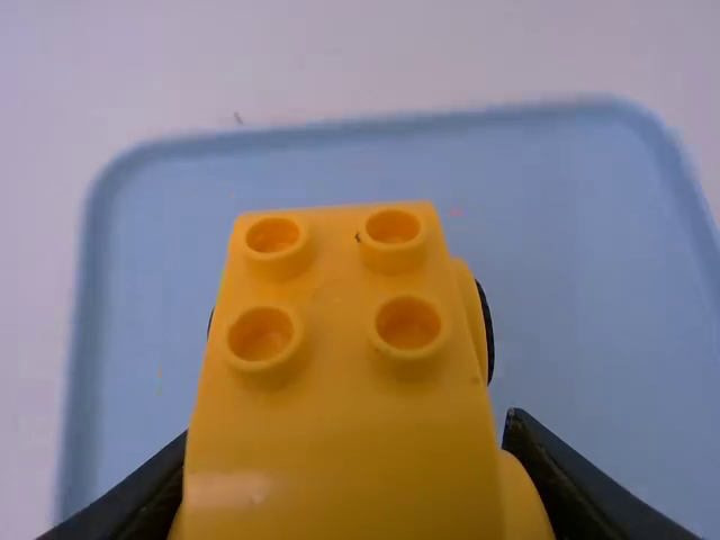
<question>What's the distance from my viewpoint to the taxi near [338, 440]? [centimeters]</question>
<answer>5.1 centimeters or so.</answer>
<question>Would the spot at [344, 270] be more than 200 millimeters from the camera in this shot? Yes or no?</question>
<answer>no</answer>
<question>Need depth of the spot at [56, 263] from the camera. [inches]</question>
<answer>7.7 inches from the camera.</answer>
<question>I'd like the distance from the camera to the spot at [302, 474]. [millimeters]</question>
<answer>Approximately 50 millimeters.</answer>
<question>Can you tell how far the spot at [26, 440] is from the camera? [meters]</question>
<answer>It's about 0.173 meters away.</answer>
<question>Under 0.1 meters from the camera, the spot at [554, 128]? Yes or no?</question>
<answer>no</answer>
